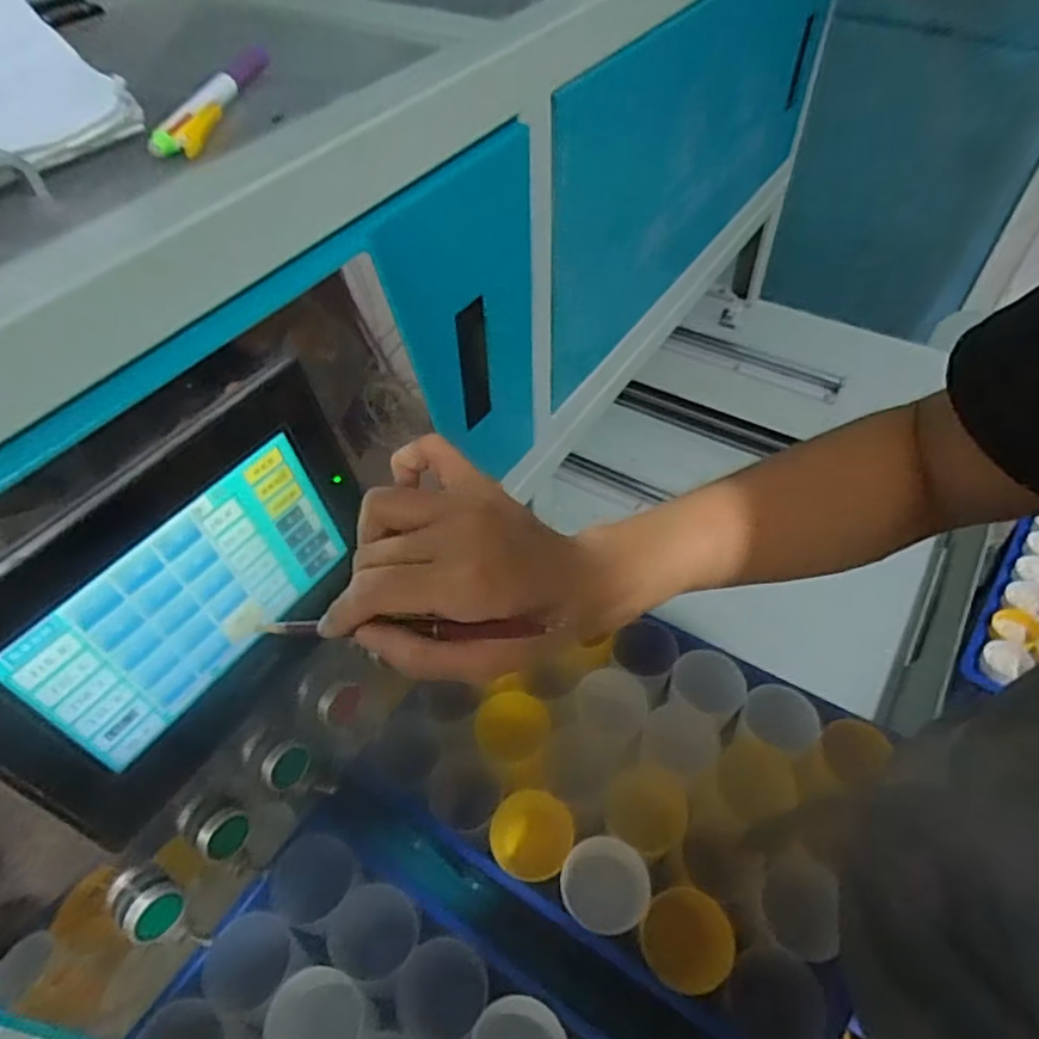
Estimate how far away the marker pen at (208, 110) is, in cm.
36.8
